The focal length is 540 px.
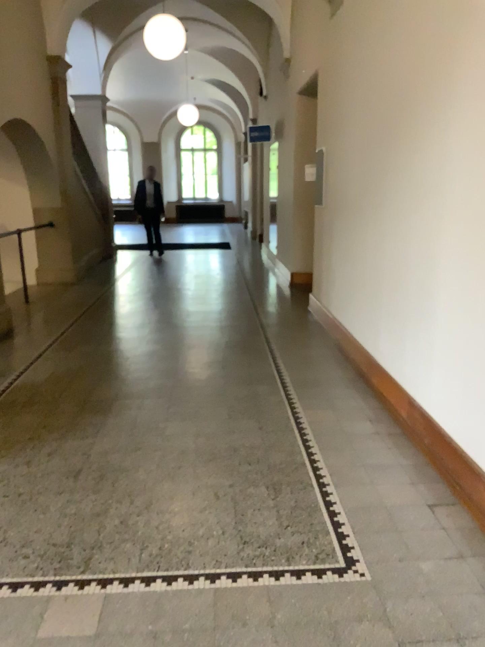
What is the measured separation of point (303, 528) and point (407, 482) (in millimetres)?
653

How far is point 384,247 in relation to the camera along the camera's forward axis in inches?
139

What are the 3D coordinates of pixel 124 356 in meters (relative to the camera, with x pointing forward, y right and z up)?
(4.77, -1.03, -0.35)

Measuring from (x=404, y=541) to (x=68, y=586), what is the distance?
53.0 inches

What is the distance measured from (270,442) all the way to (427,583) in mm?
1277

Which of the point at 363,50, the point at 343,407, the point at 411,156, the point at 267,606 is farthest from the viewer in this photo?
the point at 363,50

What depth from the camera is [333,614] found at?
1885mm

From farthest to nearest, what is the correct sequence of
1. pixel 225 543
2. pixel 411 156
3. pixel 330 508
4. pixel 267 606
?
pixel 411 156 > pixel 330 508 > pixel 225 543 > pixel 267 606

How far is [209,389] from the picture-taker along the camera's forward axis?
157 inches

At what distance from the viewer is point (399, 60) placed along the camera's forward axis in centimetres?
320

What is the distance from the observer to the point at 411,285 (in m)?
3.06

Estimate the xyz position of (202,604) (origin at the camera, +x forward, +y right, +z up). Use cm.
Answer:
(194, -14, -102)

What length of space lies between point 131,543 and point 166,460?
2.34 ft

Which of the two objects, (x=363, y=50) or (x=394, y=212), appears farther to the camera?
(x=363, y=50)

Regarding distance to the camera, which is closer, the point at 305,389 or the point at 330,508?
the point at 330,508

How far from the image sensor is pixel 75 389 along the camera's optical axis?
13.1 ft

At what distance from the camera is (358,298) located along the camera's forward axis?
4199 mm

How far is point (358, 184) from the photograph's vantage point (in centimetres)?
414

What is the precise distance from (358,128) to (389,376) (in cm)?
188

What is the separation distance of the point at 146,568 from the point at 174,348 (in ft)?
9.68

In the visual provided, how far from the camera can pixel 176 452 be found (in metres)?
3.04

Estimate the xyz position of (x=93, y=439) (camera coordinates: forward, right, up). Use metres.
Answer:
(3.20, -0.87, -0.73)

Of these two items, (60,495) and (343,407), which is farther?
(343,407)
